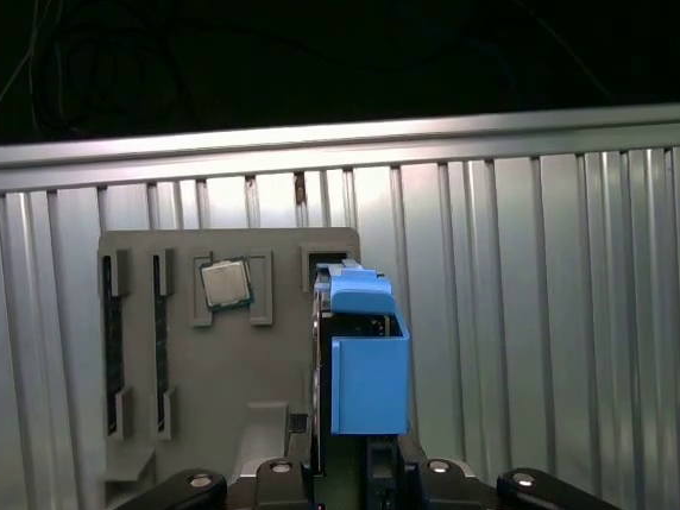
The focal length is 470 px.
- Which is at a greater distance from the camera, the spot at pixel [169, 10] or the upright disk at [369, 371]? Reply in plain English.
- Looking at the spot at pixel [169, 10] and the upright disk at [369, 371], the one further back is the spot at pixel [169, 10].
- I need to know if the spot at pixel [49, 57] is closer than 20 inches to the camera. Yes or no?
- no
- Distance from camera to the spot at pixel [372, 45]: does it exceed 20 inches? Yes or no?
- yes
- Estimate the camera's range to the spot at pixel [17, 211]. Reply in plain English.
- In camera coordinates, the spot at pixel [17, 211] has a depth of 14.4 inches.
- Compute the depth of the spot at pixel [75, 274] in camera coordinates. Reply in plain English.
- As far as I can tell, the spot at pixel [75, 274] is 14.6 inches from the camera.
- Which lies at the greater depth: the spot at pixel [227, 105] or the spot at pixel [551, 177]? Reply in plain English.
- As for the spot at pixel [227, 105] and the spot at pixel [551, 177], the farther away is the spot at pixel [227, 105].
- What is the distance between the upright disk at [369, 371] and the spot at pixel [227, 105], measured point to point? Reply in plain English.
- Taking depth into account, the upright disk at [369, 371] and the spot at pixel [227, 105] are 44.2 inches apart.
